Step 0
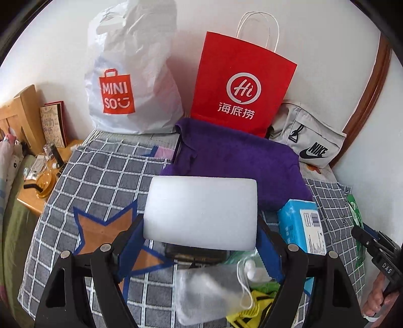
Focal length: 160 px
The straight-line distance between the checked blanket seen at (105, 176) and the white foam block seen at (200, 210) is 0.27 metres.
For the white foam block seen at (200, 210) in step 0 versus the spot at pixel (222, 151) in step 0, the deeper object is the spot at pixel (222, 151) in step 0.
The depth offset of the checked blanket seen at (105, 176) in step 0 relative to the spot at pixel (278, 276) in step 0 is 0.22 metres.
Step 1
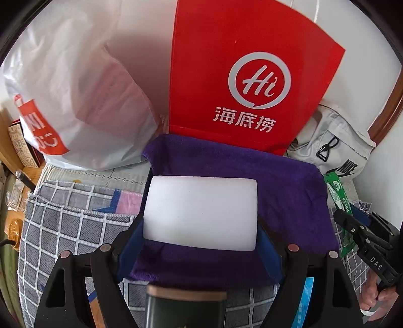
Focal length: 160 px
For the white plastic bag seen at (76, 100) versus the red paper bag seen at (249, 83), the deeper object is the red paper bag.
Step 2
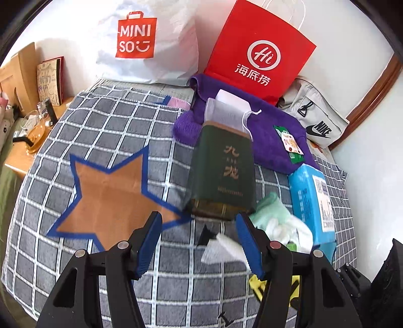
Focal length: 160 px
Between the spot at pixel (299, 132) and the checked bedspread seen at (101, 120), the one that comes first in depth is the checked bedspread seen at (101, 120).
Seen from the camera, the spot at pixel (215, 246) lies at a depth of 0.18 metres.
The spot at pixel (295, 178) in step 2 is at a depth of 0.28 metres.
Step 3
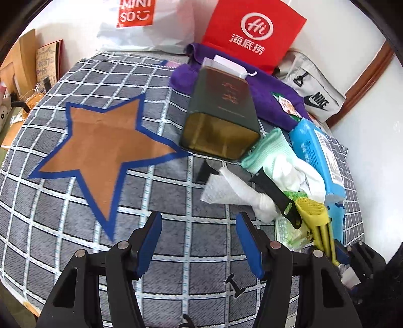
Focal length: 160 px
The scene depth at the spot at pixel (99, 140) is 0.15 metres.
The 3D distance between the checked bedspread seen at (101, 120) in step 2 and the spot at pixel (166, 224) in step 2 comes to 0.21 metres.
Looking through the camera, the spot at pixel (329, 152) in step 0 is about 0.41 metres away.
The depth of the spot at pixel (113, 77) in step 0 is 0.22 metres.
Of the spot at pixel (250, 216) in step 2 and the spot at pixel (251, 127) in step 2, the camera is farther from the spot at pixel (251, 127) in step 2.
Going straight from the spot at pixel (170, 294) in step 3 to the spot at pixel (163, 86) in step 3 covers 0.28 metres.
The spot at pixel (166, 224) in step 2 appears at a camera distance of 0.19 metres.
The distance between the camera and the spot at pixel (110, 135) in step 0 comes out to 0.34 metres.
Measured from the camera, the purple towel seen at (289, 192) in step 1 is 0.27 metres away.
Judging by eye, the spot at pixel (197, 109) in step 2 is 0.29 metres from the camera.
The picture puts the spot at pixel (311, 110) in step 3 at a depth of 0.42 metres.
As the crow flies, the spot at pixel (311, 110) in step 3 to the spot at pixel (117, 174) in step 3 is 0.61 metres.
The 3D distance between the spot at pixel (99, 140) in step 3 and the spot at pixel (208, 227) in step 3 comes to 0.16 metres.
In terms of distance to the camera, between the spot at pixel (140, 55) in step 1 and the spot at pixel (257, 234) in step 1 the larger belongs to the spot at pixel (140, 55) in step 1.
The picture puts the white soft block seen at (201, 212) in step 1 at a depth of 0.10 metres.
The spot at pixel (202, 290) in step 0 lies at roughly 0.18 metres from the camera.
